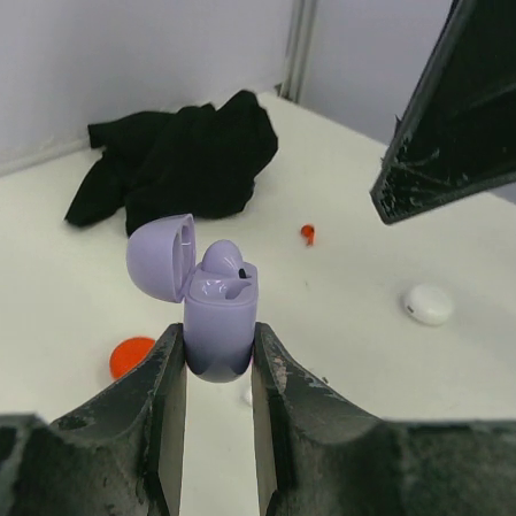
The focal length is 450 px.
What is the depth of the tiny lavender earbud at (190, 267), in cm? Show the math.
Actual span: about 4.7 cm
Edge pixels: (159, 219), (249, 358)
Apparent span = sqrt((249 - 159)^2 + (358 - 219)^2) = 166 px
Depth = focal length * actual span / apparent span = 450 * 4.7 / 166 = 12.7 cm
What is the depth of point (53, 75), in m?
0.571
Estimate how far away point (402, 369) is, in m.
0.406
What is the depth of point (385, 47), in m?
0.742
